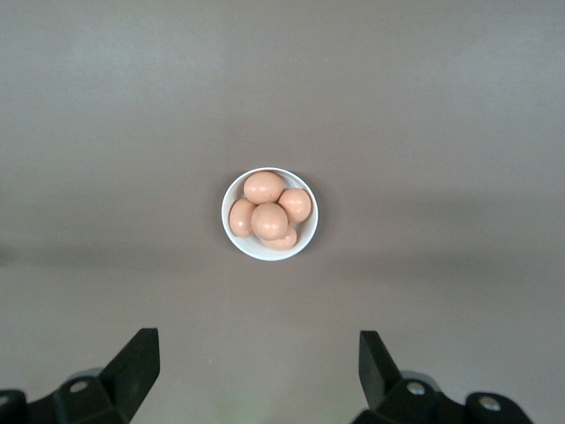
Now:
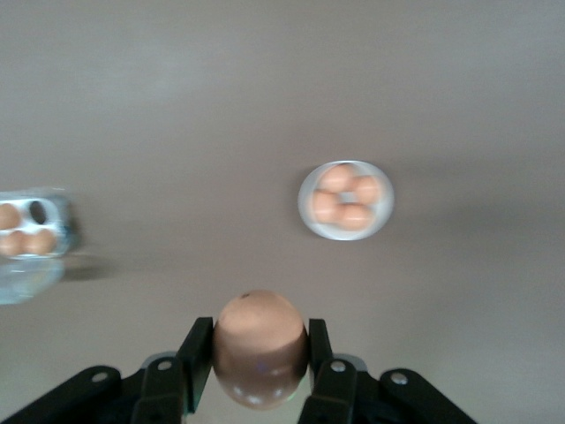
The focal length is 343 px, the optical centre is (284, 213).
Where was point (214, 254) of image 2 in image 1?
[123, 256]
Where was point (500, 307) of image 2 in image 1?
[438, 358]
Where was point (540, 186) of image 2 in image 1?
[493, 228]
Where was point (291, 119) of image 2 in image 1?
[220, 114]
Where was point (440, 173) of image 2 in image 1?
[383, 198]
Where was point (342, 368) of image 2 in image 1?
on the gripper
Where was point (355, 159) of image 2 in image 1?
[285, 168]
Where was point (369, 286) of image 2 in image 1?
[293, 315]
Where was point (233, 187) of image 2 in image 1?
[150, 183]
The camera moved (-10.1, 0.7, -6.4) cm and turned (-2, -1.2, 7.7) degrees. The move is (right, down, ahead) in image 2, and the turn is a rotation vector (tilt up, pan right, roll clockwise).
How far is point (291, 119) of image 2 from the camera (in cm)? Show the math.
Match in image 1: (220, 114)
Lens distortion: small
Corrected for the turn = (220, 114) rotated by (2, 1.2, -7.7) degrees = (213, 110)
Disparity in x = 213 - 291 = -78 px
Pixels from centre = 213 - 284 = -71 px
Depth = (focal length × move right - pixels from centre × move ahead) / disparity = (343 × (-10.1) - (-71) × (-6.4)) / (-78) = (-3464.3 - 454.4) / (-78) = -3918.7 / (-78) = 50.2 cm
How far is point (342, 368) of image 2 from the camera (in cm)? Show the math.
Match in image 1: it moves with the camera, so can't triangulate
Estimated depth ≈ 11.4 cm
